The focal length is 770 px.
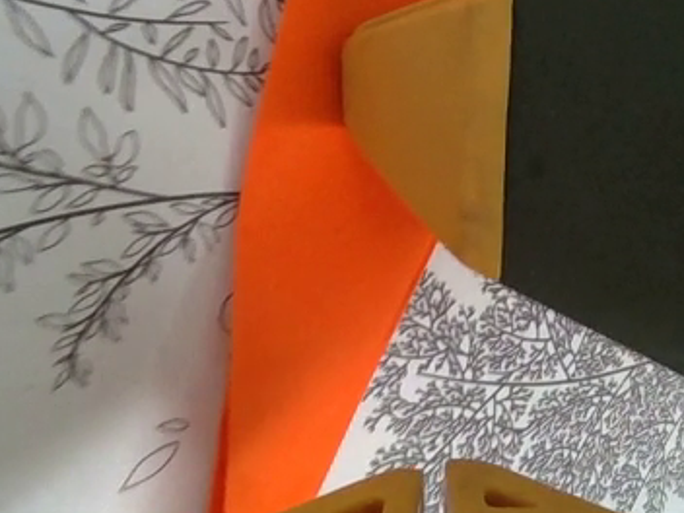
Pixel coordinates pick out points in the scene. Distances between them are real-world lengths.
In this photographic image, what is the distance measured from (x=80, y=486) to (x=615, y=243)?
3.09 inches

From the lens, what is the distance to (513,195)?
0.089m

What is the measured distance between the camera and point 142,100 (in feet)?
0.341

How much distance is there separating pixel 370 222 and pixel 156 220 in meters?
0.035

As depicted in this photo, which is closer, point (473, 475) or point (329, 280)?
point (473, 475)

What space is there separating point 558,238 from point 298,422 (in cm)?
5.7

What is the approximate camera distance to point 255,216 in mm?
115

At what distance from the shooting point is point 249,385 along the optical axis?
0.119m

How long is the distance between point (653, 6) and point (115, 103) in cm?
6.8

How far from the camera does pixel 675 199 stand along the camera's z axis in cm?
8.1

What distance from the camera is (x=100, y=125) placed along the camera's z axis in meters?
0.102

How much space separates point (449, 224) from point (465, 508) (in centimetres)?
3.4

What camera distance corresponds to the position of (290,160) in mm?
116

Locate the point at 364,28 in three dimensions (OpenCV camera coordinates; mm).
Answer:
(3, -34, 112)

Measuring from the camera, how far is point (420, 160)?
0.325ft

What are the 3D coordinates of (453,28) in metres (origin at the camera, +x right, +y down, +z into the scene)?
(0.013, -0.026, 0.085)

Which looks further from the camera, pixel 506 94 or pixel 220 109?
pixel 220 109

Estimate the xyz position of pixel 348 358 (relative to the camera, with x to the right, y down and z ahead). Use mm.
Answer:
(1, 17, 129)

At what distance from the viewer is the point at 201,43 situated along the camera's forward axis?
0.106 meters

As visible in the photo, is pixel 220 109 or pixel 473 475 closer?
pixel 473 475

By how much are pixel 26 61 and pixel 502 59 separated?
5.8 cm
